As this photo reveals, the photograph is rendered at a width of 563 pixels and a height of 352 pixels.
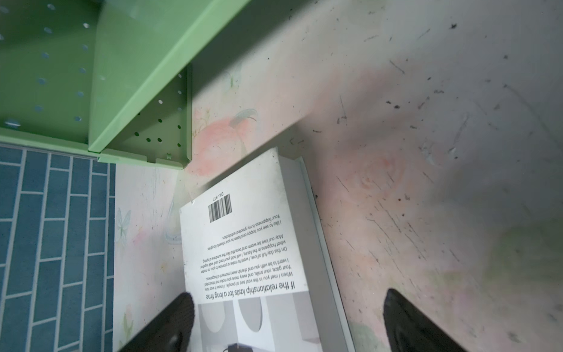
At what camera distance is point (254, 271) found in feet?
0.545

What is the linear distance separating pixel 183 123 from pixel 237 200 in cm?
23.4

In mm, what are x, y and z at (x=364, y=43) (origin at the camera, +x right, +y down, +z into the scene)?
(73, -109, 183)

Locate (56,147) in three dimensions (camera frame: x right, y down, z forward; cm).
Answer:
(-24.1, -2.8, 22.4)

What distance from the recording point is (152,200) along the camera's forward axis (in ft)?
1.384

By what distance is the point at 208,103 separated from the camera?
13.04 inches

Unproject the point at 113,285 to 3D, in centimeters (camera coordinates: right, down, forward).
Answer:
(-46.6, 28.5, 56.0)

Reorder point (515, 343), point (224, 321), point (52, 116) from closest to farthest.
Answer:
1. point (515, 343)
2. point (224, 321)
3. point (52, 116)

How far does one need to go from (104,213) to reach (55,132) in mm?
484

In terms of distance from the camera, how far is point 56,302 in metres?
0.476

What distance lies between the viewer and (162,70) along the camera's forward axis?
13.4cm

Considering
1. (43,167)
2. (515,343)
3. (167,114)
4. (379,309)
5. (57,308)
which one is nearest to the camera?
(515,343)

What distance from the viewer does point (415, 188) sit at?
145mm

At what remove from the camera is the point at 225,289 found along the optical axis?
18.8cm

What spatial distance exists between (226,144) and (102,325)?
0.604m

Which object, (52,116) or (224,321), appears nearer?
(224,321)

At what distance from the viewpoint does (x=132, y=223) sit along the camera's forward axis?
1.580 feet

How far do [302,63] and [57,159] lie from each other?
722 mm

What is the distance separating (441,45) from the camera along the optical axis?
0.147 metres

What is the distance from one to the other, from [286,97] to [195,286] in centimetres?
21.9

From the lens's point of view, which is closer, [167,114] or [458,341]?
[458,341]

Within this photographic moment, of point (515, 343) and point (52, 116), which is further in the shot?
point (52, 116)

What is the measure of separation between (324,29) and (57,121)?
0.304m
